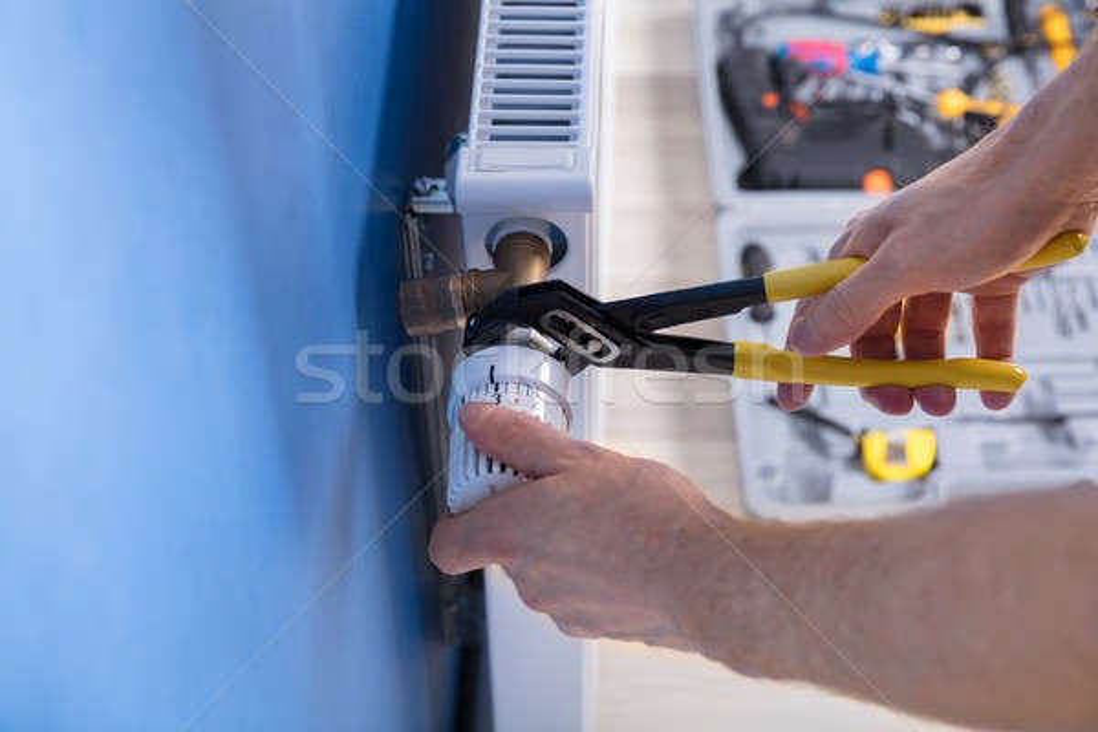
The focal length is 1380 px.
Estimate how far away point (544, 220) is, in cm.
62.4
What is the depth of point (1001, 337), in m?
0.737
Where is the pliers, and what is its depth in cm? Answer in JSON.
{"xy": [756, 363], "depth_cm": 61.7}
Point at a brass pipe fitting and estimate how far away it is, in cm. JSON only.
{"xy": [473, 286], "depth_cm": 61.5}
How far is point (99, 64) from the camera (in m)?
0.398
